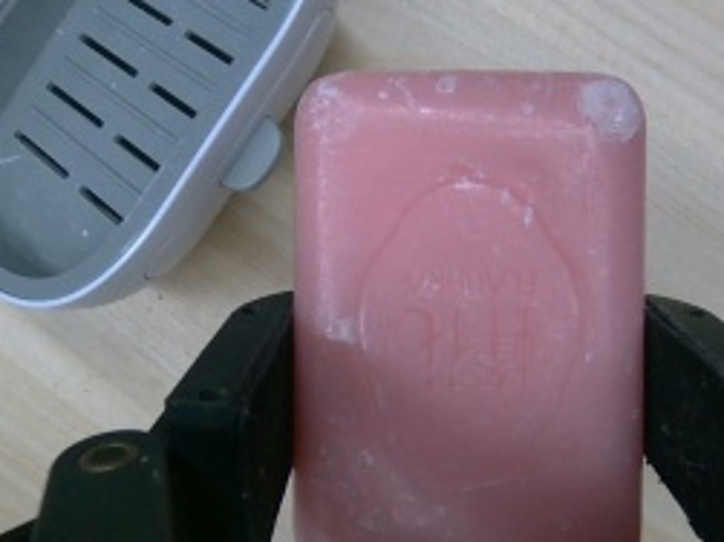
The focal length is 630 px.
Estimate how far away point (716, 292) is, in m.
0.187
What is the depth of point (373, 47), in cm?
19.5
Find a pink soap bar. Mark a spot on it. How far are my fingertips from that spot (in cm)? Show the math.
Where the fingertips would meet: at (461, 336), depth ≈ 11.2 cm
Pink soap bar: at (468, 286), depth ≈ 8.6 cm
Ahead = object depth - fingertip depth = 8.6 - 11.2 = -2.6 cm
Right of the fingertips ≈ -0.1 cm
Down from the fingertips ≈ -0.8 cm
Distance = sqrt(ahead^2 + right^2 + down^2) = sqrt((-2.6)^2 + (-0.1)^2 + (-0.8)^2) = 2.7 cm
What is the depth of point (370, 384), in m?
0.087
